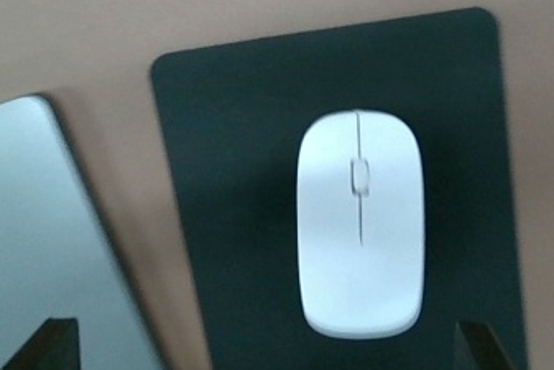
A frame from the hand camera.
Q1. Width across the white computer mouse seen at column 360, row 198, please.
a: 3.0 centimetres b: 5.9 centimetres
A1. b

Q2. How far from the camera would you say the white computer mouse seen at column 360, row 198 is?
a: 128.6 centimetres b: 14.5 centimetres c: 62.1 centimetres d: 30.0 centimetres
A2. d

